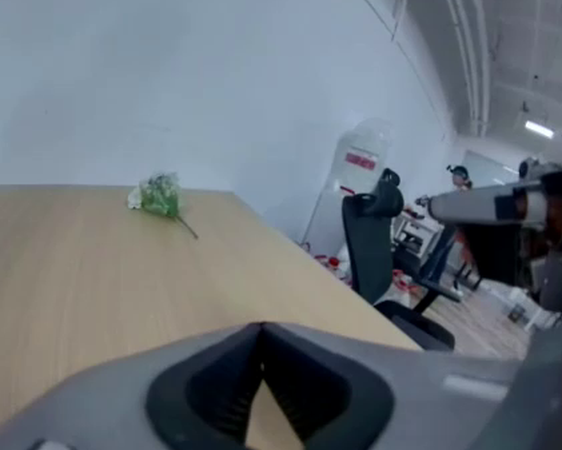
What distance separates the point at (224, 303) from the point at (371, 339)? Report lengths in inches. 11.1
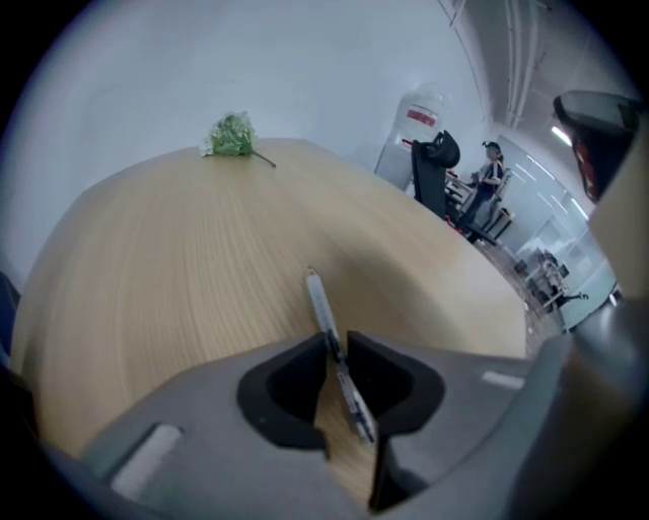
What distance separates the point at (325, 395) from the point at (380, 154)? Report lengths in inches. 53.0
